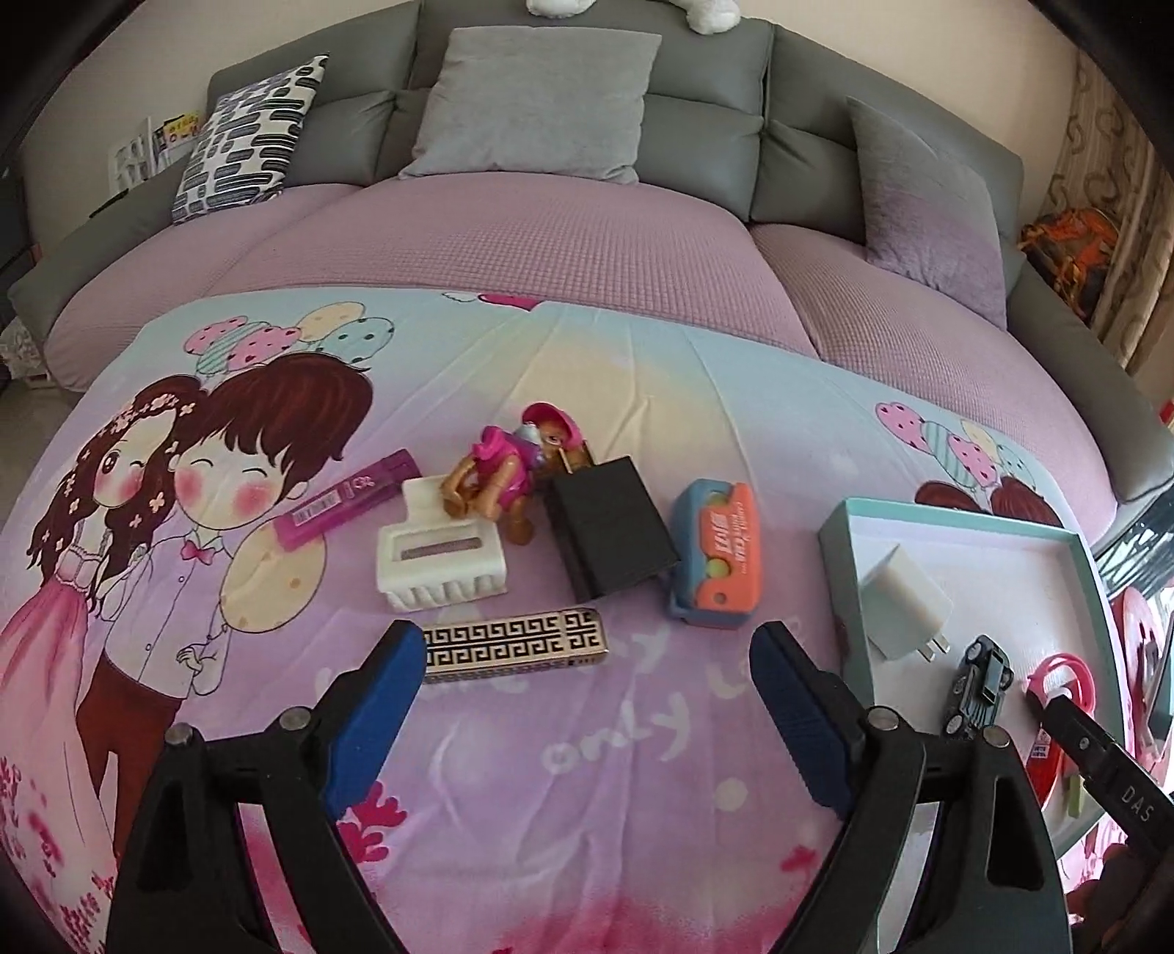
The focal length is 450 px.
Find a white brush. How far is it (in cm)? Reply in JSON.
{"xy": [440, 561], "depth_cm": 16.5}
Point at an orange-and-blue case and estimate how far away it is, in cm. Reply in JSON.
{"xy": [717, 554], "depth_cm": 19.1}
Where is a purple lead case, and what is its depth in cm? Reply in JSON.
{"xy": [345, 500], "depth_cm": 19.6}
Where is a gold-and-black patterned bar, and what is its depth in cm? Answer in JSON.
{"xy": [514, 642], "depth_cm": 16.6}
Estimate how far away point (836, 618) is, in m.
0.189
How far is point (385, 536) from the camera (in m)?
0.173
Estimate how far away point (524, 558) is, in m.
0.203
